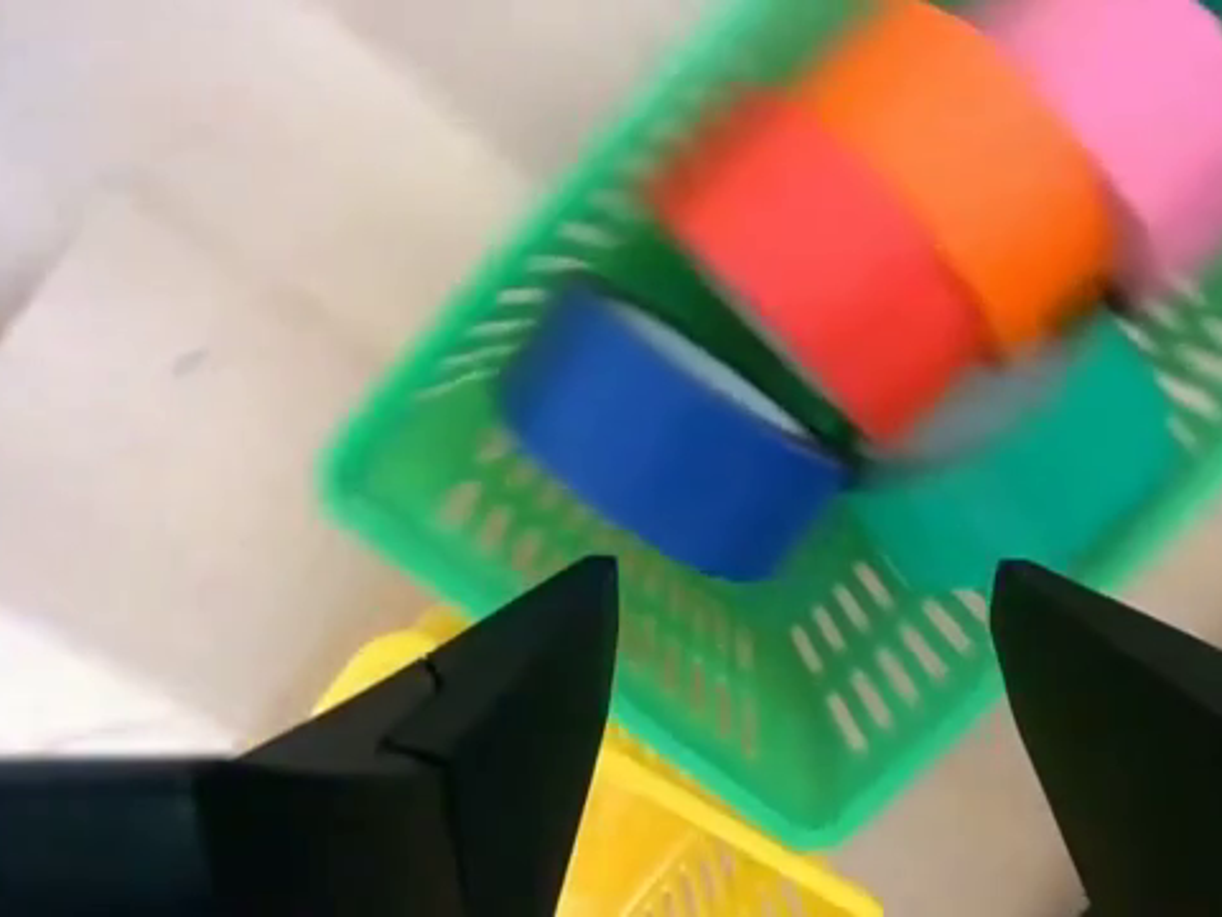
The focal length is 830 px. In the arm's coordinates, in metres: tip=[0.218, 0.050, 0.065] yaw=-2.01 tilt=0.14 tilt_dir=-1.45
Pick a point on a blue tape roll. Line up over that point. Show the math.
Blue tape roll: at (665, 441)
Spot straight below the gripper: (773, 502)
Error right in the picture ≈ -0.019 m
Error up in the picture ≈ 0.012 m
Picture right, in the arm's axes = (cos(yaw), sin(yaw)) = (cos(-2.01), sin(-2.01)) = (-0.425, -0.905)
Picture up, in the arm's axes = (-sin(yaw), cos(yaw)) = (0.905, -0.425)
Move = error right × picture right + error up × picture up = -0.019 × (-0.425, -0.905) + 0.012 × (0.905, -0.425) = (0.019, 0.012) m
Target = tip + move = (0.218, 0.050) + (0.019, 0.012) = (0.237, 0.062) m
Distance to move = √(0.019² + 0.012²) = 0.022 m
Lined up before the move (within 0.02 m)? 0.022 ≥ 0.02, so no
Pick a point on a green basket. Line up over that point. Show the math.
Green basket: at (805, 678)
Spot straight below the gripper: (773, 502)
Error right in the picture ≈ 0.011 m
Error up in the picture ≈ -0.047 m
Picture right, in the arm's axes = (cos(yaw), sin(yaw)) = (cos(-2.01), sin(-2.01)) = (-0.425, -0.905)
Picture up, in the arm's axes = (-sin(yaw), cos(yaw)) = (0.905, -0.425)
Move = error right × picture right + error up × picture up = 0.011 × (-0.425, -0.905) + (-0.047) × (0.905, -0.425) = (-0.047, 0.010) m
Target = tip + move = (0.218, 0.050) + (-0.047, 0.010) = (0.171, 0.060) m
Distance to move = √((-0.047)² + 0.010²) = 0.048 m
Lined up before the move (within 0.02 m)? 0.048 ≥ 0.02, so no
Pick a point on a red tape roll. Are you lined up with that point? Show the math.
Red tape roll: at (810, 245)
Spot straight below the gripper: (773, 502)
Error right in the picture ≈ 0.005 m
Error up in the picture ≈ 0.044 m
Picture right, in the arm's axes = (cos(yaw), sin(yaw)) = (cos(-2.01), sin(-2.01)) = (-0.425, -0.905)
Picture up, in the arm's axes = (-sin(yaw), cos(yaw)) = (0.905, -0.425)
Move = error right × picture right + error up × picture up = 0.005 × (-0.425, -0.905) + 0.044 × (0.905, -0.425) = (0.038, -0.023) m
Target = tip + move = (0.218, 0.050) + (0.038, -0.023) = (0.256, 0.027) m
Distance to move = √(0.038² + (-0.023)²) = 0.044 m
Lined up (within 0.02 m)? 0.044 ≥ 0.02, so no
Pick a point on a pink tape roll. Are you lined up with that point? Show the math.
Pink tape roll: at (1134, 62)
Spot straight below the gripper: (773, 502)
Error right in the picture ≈ 0.054 m
Error up in the picture ≈ 0.072 m
Picture right, in the arm's axes = (cos(yaw), sin(yaw)) = (cos(-2.01), sin(-2.01)) = (-0.425, -0.905)
Picture up, in the arm's axes = (-sin(yaw), cos(yaw)) = (0.905, -0.425)
Move = error right × picture right + error up × picture up = 0.054 × (-0.425, -0.905) + 0.072 × (0.905, -0.425) = (0.042, -0.079) m
Target = tip + move = (0.218, 0.050) + (0.042, -0.079) = (0.260, -0.029) m
Distance to move = √(0.042² + (-0.079)²) = 0.089 m
Lined up (within 0.02 m)? 0.089 ≥ 0.02, so no
